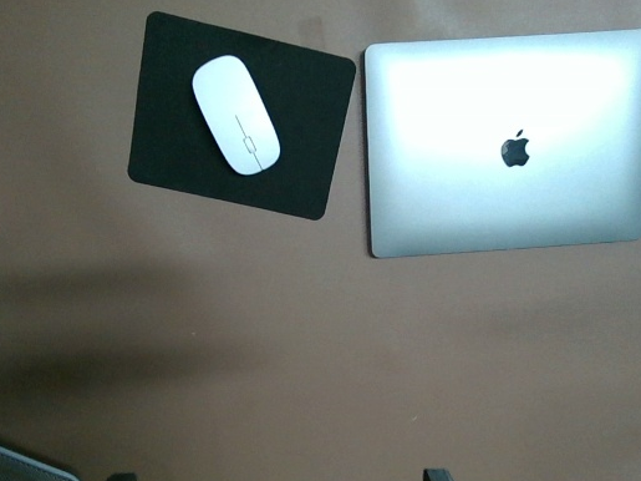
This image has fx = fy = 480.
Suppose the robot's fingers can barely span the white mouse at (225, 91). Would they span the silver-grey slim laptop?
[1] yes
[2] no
2

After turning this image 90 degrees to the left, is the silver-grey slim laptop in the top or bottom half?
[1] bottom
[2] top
2

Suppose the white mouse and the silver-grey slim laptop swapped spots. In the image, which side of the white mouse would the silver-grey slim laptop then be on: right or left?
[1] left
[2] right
1

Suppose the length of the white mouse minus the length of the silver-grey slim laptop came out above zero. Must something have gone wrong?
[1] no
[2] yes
2

